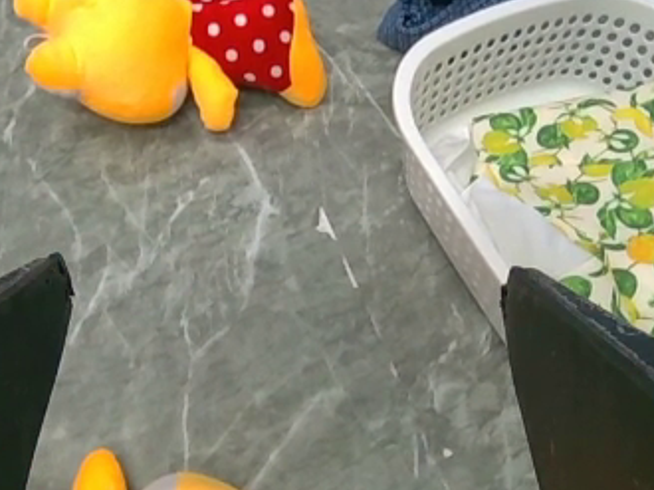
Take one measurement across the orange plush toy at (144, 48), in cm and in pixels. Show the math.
Real size ≈ 17.9 cm
Edges: (42, 43), (319, 57)
Size in pixels = √((319 − 42)² + (57 − 43)²) = 277 px
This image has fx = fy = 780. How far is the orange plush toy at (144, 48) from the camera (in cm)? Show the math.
Distance from the camera = focal length × real size ÷ size in pixels = 780 × 17.9 ÷ 277 = 50.4 cm
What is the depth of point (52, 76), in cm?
47.3
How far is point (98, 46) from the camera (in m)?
0.476
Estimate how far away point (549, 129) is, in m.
0.515
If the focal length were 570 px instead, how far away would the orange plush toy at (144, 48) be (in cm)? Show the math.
Distance from the camera = focal length × real size ÷ size in pixels = 570 × 17.9 ÷ 277 = 36.8 cm
